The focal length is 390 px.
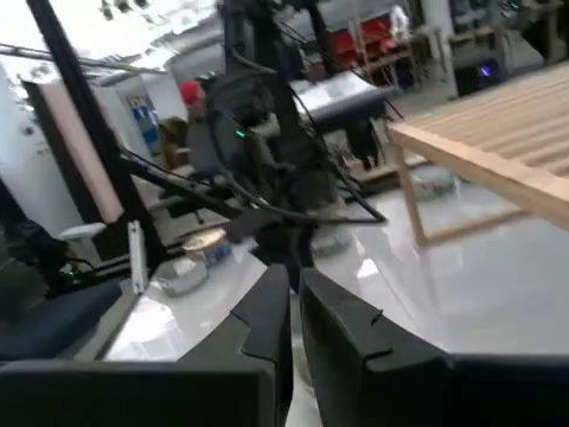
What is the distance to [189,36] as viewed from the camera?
410.3cm

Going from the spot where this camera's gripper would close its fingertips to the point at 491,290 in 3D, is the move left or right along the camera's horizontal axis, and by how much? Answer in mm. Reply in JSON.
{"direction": "right", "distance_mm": 212}

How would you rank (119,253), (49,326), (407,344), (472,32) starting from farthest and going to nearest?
(472,32), (49,326), (119,253), (407,344)

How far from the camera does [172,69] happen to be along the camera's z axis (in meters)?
4.163

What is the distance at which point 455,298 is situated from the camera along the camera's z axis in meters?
0.417

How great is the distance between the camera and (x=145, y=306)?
638 mm

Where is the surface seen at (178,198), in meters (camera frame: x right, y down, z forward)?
(-0.304, -0.042, 1.071)

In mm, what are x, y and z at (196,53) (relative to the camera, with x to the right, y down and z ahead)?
(-987, -1771, 4174)

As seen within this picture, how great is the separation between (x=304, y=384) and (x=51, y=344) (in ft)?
4.332

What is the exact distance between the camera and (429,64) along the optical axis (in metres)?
4.463

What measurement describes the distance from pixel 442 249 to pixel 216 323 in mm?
317

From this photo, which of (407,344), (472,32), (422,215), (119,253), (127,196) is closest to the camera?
(407,344)

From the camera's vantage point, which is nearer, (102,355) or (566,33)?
(102,355)

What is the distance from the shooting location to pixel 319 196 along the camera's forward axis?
467 mm

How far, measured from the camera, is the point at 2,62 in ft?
11.334

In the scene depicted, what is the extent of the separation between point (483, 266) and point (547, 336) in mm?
127

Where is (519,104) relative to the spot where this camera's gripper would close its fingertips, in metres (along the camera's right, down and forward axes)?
(0.225, -0.124, 0.277)

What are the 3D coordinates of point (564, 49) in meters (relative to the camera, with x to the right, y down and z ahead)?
(2.872, -1.690, 4.130)

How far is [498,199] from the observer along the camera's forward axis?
0.591m

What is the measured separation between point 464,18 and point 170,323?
481.6 centimetres

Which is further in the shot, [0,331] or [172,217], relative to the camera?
[0,331]

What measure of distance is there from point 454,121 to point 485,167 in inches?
6.12

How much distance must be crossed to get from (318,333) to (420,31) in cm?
496.9

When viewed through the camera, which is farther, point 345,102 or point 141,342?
point 345,102

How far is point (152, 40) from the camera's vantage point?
4.014m

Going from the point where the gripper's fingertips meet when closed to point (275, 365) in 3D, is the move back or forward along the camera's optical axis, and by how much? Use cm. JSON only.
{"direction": "back", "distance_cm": 5.4}

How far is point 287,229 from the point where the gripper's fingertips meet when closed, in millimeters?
320
